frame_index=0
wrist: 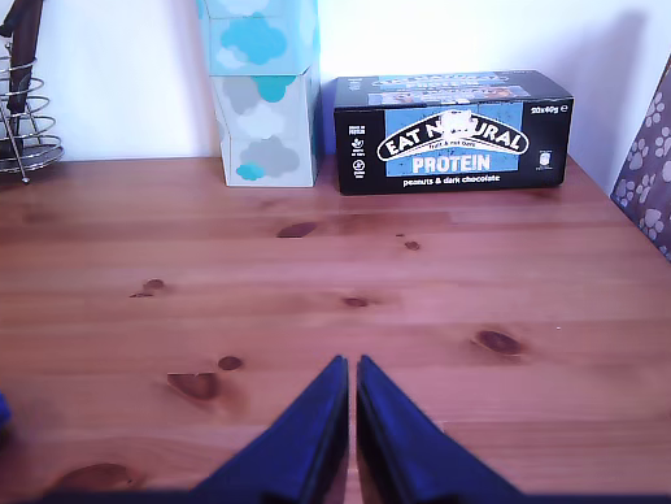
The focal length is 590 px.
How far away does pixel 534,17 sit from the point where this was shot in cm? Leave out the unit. 66.3
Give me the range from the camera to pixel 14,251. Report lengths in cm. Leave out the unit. 53.8
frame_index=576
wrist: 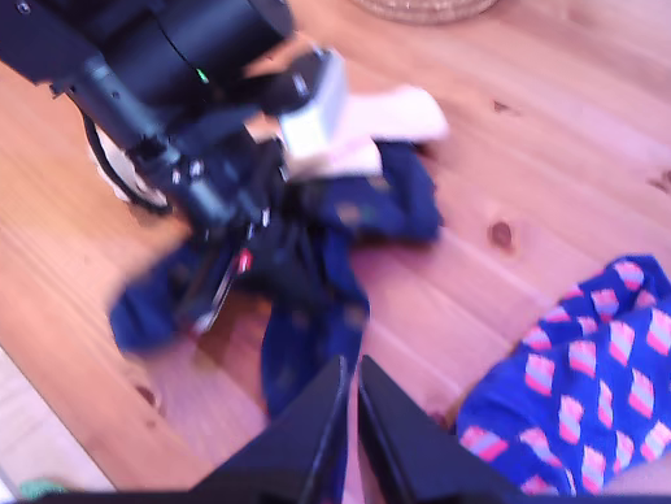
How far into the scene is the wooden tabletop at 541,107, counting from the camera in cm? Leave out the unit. 50.3
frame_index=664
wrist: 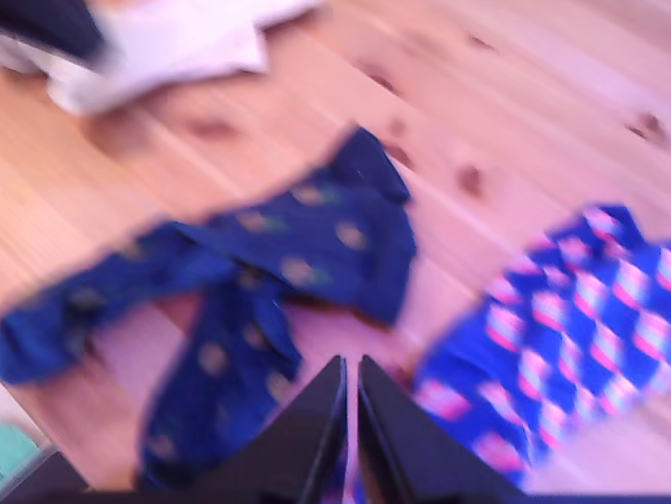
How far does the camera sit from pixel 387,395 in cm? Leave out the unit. 11.0
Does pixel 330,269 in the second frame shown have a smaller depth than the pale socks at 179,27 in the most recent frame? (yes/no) yes
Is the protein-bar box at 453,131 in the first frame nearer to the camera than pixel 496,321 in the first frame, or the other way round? pixel 496,321 in the first frame
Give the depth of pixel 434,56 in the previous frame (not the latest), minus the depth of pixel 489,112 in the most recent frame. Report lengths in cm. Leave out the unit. 10.9
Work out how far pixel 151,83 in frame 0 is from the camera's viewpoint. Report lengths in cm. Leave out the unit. 71.0
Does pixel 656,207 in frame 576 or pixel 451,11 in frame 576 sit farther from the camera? pixel 451,11 in frame 576
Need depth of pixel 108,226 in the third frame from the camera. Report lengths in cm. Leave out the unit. 38.0
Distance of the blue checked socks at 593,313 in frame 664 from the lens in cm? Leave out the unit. 30.6
